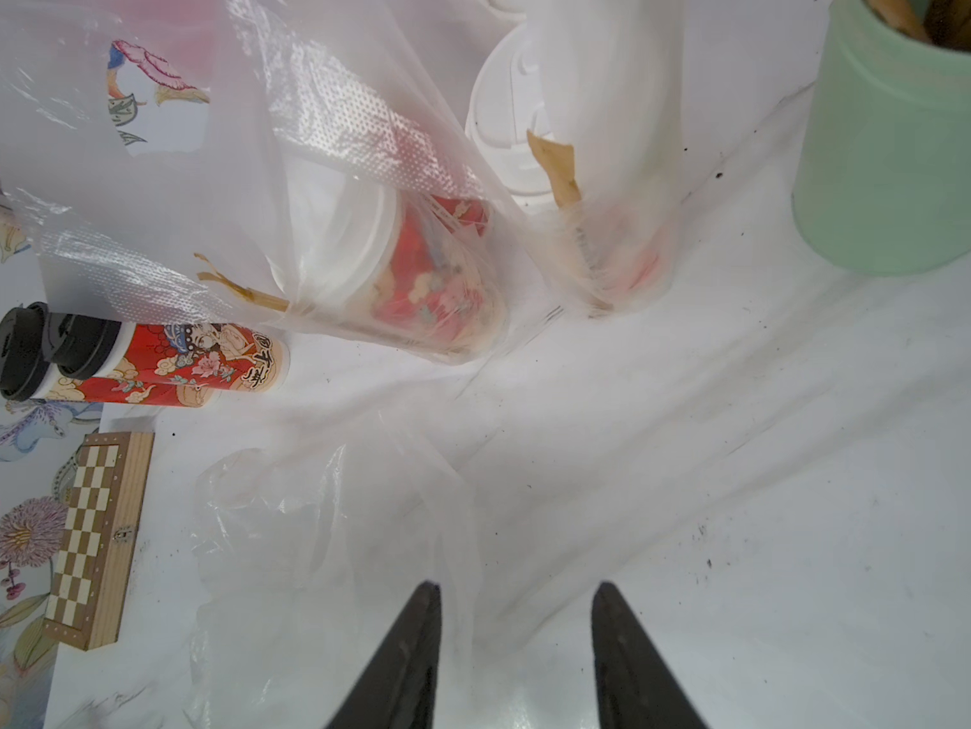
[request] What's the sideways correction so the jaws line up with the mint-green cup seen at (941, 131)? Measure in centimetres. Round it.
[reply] 17 cm to the right
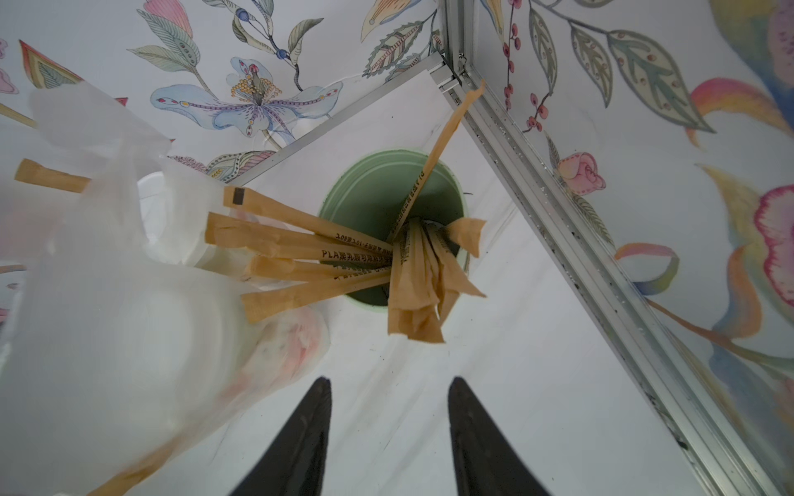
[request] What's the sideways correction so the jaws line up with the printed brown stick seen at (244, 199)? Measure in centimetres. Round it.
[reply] 8 cm to the left
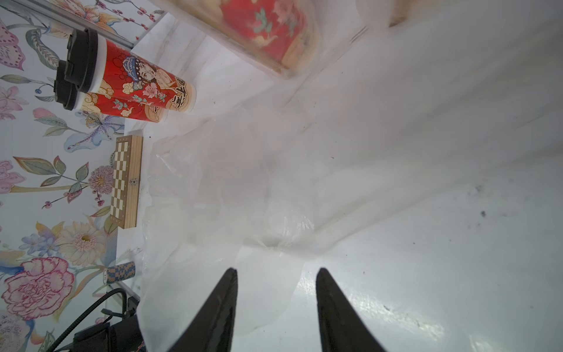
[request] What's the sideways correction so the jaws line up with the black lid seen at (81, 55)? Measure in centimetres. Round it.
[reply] 27 cm to the left
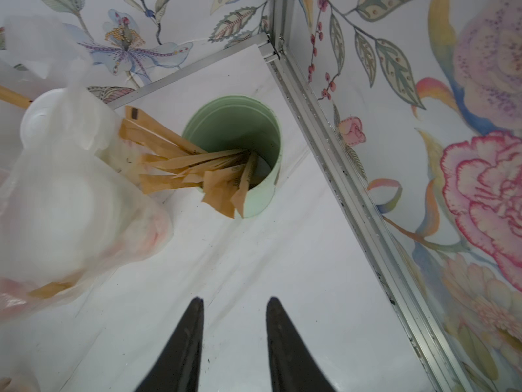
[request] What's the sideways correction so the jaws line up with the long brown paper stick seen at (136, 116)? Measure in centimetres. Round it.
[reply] 8 cm to the left
